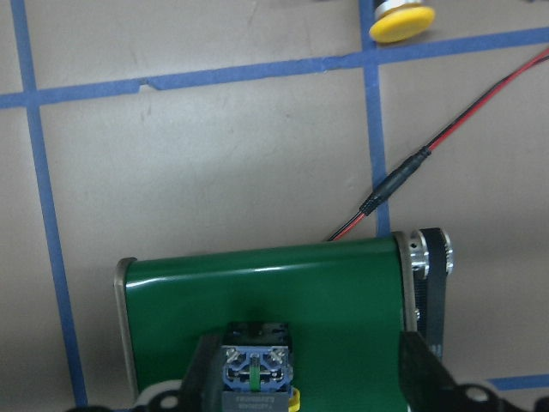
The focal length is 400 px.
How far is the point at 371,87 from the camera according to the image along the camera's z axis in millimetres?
272

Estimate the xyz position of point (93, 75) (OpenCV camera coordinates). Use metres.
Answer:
(-0.129, -0.093, 0.280)

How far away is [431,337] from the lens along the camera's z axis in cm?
22.8

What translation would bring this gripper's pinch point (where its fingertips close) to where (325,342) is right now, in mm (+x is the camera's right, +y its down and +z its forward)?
(14, 16, 57)

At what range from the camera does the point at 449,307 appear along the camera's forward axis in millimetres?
286

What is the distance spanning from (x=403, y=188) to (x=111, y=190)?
20.8 cm

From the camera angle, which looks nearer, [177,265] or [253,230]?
[177,265]

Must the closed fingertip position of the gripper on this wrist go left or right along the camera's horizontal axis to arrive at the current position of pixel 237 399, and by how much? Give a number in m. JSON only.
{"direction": "left", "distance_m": 0.033}

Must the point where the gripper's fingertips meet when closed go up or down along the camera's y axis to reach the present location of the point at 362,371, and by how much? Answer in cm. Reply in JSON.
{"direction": "down", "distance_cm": 3.2}

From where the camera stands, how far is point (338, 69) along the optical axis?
0.891ft

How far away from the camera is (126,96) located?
28.0 centimetres

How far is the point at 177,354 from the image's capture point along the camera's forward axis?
222mm

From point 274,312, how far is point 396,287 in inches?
2.64

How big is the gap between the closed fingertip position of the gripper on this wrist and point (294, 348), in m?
0.062

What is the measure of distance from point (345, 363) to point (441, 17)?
22.9 centimetres

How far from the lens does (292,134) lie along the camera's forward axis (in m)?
0.278

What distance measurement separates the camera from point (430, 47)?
0.267m

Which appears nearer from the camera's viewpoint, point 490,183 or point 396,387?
point 396,387

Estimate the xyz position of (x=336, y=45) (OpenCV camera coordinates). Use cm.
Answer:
(4.1, -11.0, 27.0)

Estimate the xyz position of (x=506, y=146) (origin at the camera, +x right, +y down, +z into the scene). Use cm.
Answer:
(15.7, -4.2, 27.1)

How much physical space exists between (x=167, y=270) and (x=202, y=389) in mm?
114

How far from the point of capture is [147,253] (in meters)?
0.293

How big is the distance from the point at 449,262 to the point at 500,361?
13.5 cm

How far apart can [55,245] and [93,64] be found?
13.4 cm
